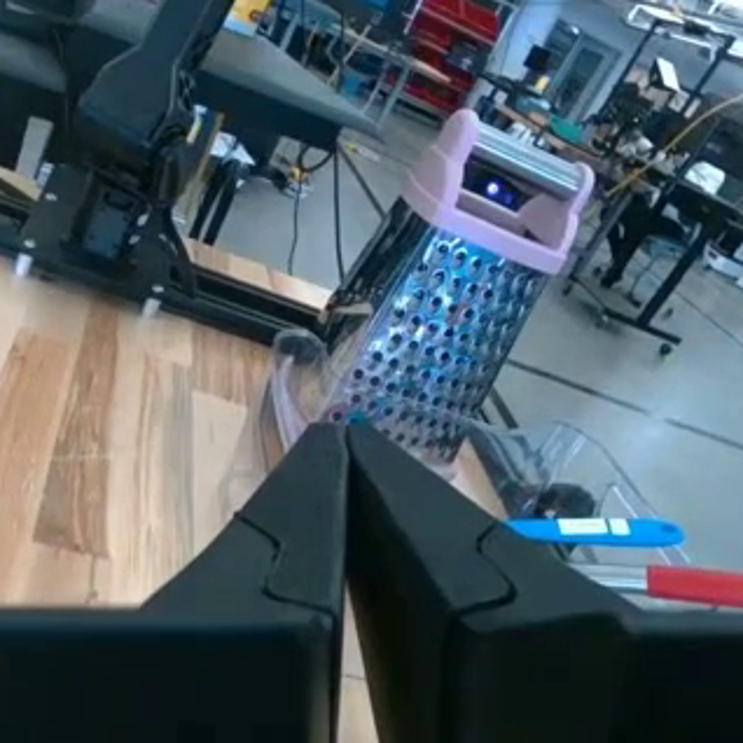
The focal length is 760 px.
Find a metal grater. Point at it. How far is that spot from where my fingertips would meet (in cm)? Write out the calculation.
Where the fingertips would meet: at (345, 454), depth ≈ 10.9 cm
Metal grater: at (461, 260), depth ≈ 50.4 cm
Forward = object depth - fingertip depth = 50.4 - 10.9 = 39.5 cm
Right of the fingertips ≈ 11.6 cm
Down from the fingertips ≈ -6.2 cm
Straight-line distance = √(forward² + right² + down²) = √(39.5² + 11.6² + (-6.2)²) = 41.6 cm
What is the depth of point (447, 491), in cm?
8.1
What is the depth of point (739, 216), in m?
4.729
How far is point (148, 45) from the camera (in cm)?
56.2
